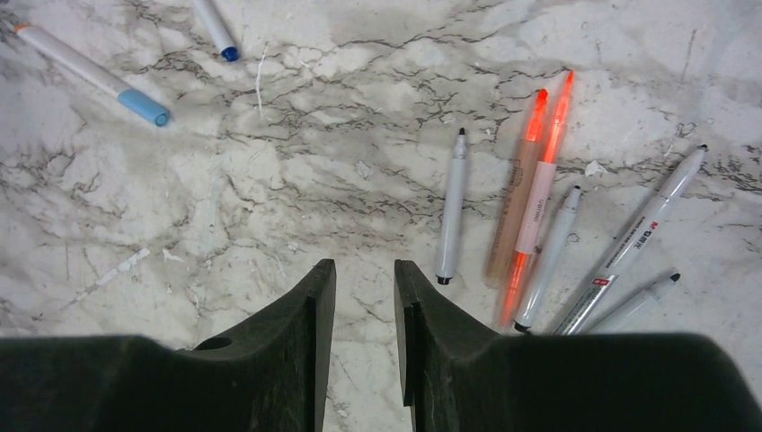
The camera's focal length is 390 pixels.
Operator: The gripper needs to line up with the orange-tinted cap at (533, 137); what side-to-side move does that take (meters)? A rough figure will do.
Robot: Approximately 0.08 m right.
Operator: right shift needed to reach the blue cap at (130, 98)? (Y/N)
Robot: N
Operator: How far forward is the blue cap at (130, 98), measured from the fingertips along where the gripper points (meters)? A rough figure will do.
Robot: I'd say 0.14 m.
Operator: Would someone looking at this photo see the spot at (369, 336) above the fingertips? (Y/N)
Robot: N.
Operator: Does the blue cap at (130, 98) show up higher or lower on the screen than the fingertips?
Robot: In the picture, the blue cap at (130, 98) appears higher than the fingertips.
